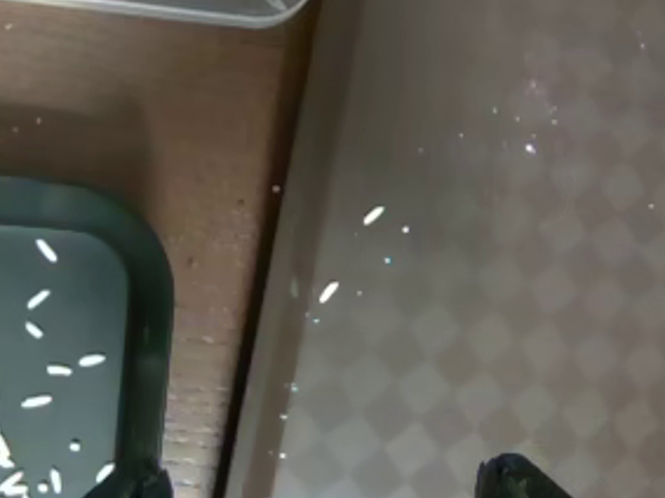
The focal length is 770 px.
What's the depth of the spot at pixel (81, 308) in this frame? Around 198 millimeters
For the log: distance between the spot at pixel (203, 463) and the spot at pixel (619, 125)? Around 160 millimeters
Please give distance of the spot at pixel (551, 304) from the spot at pixel (81, 308). Around 135 millimeters
From the camera, how far is the spot at pixel (619, 125)? Around 237 millimeters
